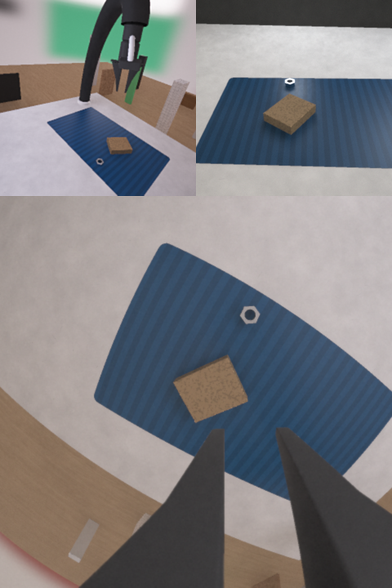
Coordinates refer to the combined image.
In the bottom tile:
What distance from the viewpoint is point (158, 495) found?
0.517m

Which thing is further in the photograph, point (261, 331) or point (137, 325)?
point (137, 325)

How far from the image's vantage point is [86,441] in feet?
1.619

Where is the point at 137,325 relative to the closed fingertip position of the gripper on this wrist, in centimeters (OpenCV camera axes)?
(-12.0, -12.6, 29.0)

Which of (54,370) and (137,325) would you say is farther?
(54,370)

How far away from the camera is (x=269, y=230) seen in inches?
11.97

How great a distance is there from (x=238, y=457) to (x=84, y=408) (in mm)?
321

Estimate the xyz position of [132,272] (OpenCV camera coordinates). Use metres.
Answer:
(-0.107, -0.192, 0.358)

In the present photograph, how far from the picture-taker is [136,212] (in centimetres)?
32.0

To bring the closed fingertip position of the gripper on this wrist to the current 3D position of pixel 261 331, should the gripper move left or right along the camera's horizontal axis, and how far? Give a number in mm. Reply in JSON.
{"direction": "right", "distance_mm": 78}

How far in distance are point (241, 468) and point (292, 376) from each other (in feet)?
0.672

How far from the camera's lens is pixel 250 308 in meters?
0.340

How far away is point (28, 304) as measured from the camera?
1.322ft

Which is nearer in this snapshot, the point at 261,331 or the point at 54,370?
the point at 261,331

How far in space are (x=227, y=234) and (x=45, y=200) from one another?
1.258ft

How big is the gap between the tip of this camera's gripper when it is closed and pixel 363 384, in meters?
0.381

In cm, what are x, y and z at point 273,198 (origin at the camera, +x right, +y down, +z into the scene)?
(11.3, -30.0, 28.2)

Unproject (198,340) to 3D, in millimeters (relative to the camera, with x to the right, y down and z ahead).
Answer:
(4, -81, 382)

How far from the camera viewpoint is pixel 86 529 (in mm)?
1831

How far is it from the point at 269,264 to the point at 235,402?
0.734 ft

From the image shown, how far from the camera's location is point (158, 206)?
1.026 ft

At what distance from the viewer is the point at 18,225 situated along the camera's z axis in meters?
0.343

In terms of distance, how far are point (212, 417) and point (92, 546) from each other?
8.810ft

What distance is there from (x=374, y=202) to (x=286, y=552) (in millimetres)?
832
